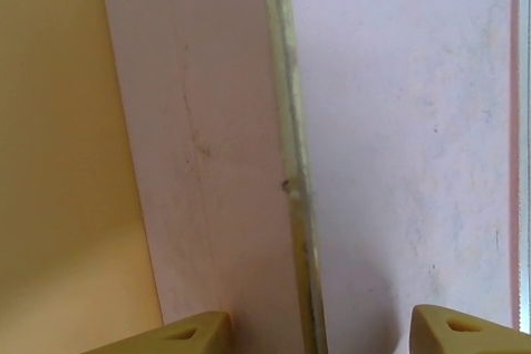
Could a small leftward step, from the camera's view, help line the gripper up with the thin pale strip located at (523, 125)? no
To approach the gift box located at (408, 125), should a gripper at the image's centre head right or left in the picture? right
